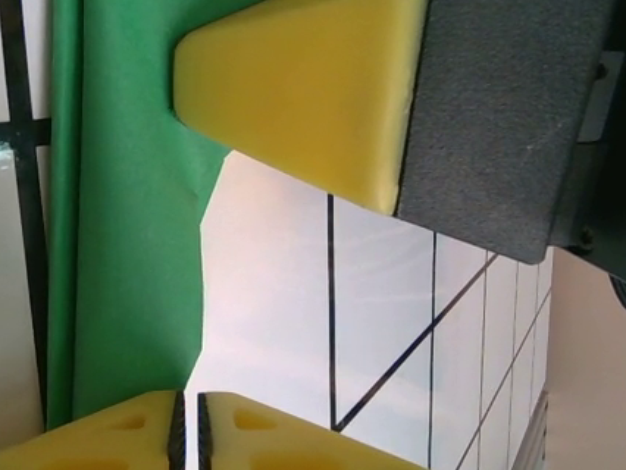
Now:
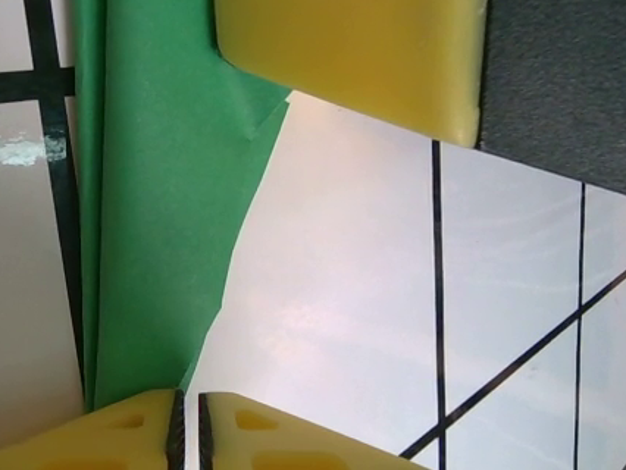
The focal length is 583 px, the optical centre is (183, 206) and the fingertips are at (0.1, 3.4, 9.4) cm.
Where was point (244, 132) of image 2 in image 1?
[194, 182]
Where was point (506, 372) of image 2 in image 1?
[379, 383]
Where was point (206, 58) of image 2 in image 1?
[165, 117]
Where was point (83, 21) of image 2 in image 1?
[62, 77]
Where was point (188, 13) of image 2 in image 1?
[150, 76]
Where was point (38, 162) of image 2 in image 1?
[11, 204]
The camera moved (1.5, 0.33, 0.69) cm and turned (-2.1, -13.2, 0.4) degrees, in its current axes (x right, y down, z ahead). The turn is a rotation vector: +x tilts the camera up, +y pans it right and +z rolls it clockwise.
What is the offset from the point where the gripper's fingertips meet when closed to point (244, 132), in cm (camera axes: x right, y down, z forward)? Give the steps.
Match in image 1: (194, 182)
Lens distortion: small
Without the rotation = (194, 182) rotated by (2.1, 13.2, -0.4) degrees = (331, 159)
Shift in x = 331 - 244 = 87 px
Pixels from centre = 331 - 183 = 148 px
Depth = (focal length × move right - pixels from centre × move ahead) / shift = (583 × 1.5 - 148 × 0.69) / 87 = (874.5 - 102.12) / 87 = 772.38 / 87 = 8.9 cm
Right of the camera = (x - centre x) × depth / focal length = (244 - 183) × 8.9 / 583 = 0.9 cm
Down from the camera = (y - centre y) × depth / focal length = (132 - 206) × 8.9 / 583 = -1.1 cm
Offset = (right, down, depth) - fingertips = (0.9, -1.1, 8.9) - (0.1, 3.4, 9.4) = (0.8, -4.5, -0.5) cm
Is that point where the fingertips would close? no
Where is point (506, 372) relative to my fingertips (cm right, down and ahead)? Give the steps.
Match in image 1: (379, 383)
Lens distortion: small
Without the rotation = (379, 383) rotated by (2.1, 13.2, -0.4) degrees = (542, 377)
Shift in x = 542 - 506 = 36 px
Pixels from centre = 542 - 183 = 359 px
Depth = (focal length × move right - pixels from centre × move ahead) / shift = (583 × 1.5 - 359 × 0.69) / 36 = (874.5 - 247.71) / 36 = 626.79 / 36 = 17.4 cm
Right of the camera = (x - centre x) × depth / focal length = (506 - 183) × 17.4 / 583 = 9.6 cm
Down from the camera = (y - centre y) × depth / focal length = (372 - 206) × 17.4 / 583 = 5.0 cm
Offset = (right, down, depth) - fingertips = (9.6, 5.0, 17.4) - (0.1, 3.4, 9.4) = (9.5, 1.6, 8.0) cm
Is that point where the fingertips would close? no
